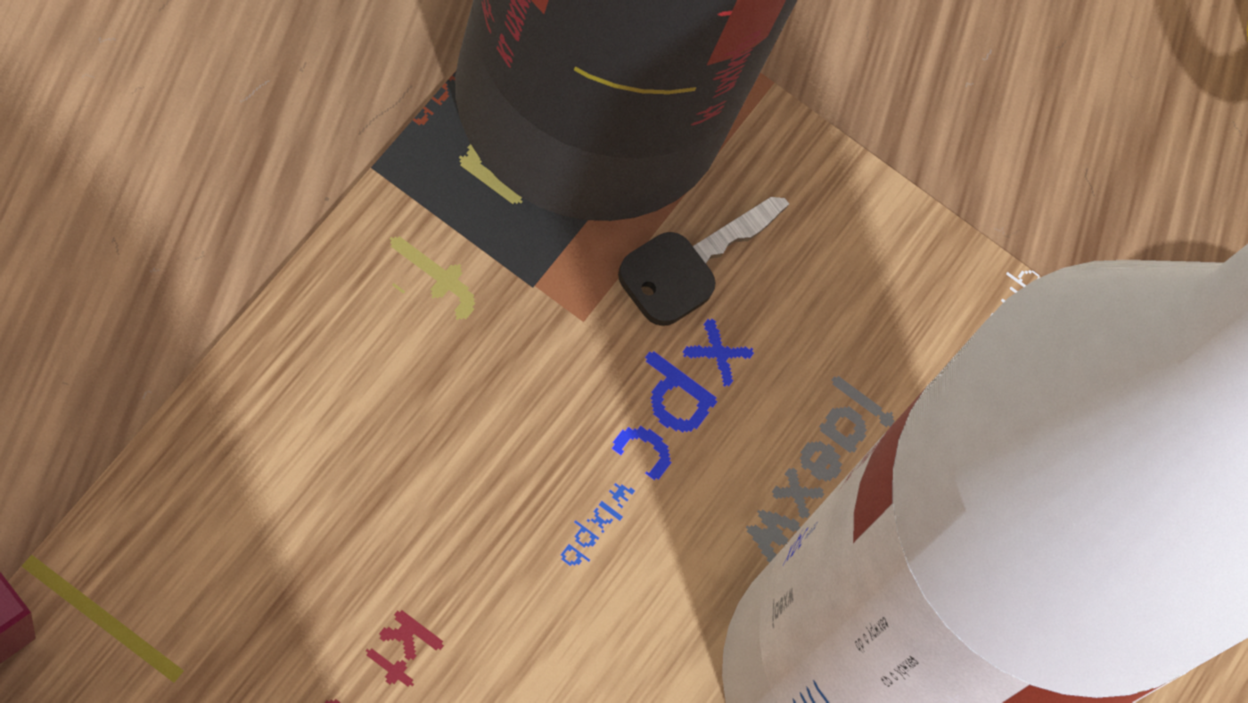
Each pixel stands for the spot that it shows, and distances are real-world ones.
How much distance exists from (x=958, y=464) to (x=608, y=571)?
19.2 cm

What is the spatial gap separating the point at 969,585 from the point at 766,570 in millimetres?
151

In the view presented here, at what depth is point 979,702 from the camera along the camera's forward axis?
479 millimetres

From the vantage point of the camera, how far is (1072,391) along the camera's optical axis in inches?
16.12

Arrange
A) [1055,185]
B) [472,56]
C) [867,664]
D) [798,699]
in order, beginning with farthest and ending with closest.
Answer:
1. [1055,185]
2. [472,56]
3. [798,699]
4. [867,664]

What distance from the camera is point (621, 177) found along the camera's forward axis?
2.026 ft

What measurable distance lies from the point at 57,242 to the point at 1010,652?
0.937 feet

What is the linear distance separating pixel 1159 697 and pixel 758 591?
0.392 feet

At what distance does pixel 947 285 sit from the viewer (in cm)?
65.5

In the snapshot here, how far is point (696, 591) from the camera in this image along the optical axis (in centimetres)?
61.1

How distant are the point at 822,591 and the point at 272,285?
18.2 centimetres

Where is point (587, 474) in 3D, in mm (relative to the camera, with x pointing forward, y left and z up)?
(617, 10, -32)

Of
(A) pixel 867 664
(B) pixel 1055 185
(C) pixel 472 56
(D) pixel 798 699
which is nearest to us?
(A) pixel 867 664

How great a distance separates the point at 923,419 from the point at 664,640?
168 mm

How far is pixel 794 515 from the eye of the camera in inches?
24.54

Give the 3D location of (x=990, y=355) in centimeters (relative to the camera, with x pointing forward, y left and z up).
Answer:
(43.3, -6.6, -0.1)

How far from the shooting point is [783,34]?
67.6cm

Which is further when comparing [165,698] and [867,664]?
[165,698]

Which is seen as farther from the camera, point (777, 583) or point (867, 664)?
point (777, 583)

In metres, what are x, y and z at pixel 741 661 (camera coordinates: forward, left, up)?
(0.585, -0.029, -0.076)

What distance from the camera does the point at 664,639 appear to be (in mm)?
605

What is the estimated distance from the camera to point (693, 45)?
0.551 metres
